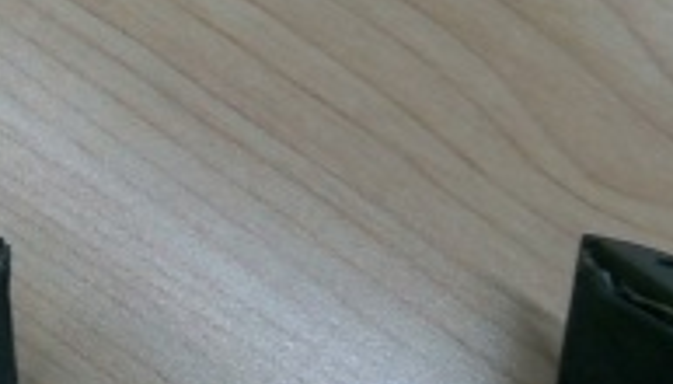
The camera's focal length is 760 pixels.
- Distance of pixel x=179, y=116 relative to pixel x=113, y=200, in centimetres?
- 1.8 cm
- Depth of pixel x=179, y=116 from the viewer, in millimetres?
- 122 mm
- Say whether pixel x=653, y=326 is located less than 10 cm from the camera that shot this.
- yes
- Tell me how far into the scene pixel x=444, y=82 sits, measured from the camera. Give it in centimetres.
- 13.1 cm
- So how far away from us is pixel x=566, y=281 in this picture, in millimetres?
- 117 mm
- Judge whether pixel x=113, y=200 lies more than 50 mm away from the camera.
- yes
